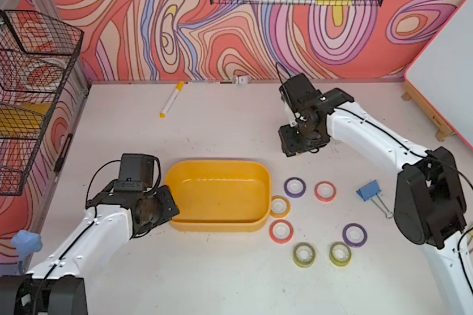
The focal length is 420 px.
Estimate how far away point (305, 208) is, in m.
0.97
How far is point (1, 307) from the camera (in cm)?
42.7
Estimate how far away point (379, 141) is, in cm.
65.0
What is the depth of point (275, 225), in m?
0.93
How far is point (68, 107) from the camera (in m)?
1.19
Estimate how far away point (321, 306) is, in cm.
83.1
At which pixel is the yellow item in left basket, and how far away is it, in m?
(18, 119), 0.725 m
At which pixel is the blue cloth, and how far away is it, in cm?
(26, 243), 67.0 cm
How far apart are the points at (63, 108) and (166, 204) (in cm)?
54.2
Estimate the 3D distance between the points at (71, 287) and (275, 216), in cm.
57.7
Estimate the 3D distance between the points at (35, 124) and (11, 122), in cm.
4.2
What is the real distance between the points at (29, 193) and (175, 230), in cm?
37.4
